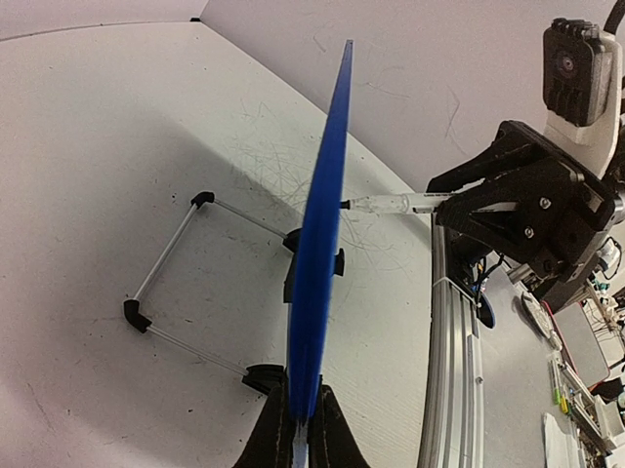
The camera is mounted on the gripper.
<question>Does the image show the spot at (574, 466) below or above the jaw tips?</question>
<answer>Below.</answer>
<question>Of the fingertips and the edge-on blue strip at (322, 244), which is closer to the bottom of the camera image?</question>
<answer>The fingertips.</answer>
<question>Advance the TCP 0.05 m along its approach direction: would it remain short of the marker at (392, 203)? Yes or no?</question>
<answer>Yes.</answer>
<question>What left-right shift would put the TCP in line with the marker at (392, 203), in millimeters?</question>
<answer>41 mm to the right.</answer>
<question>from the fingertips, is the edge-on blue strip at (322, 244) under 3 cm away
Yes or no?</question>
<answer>No.</answer>
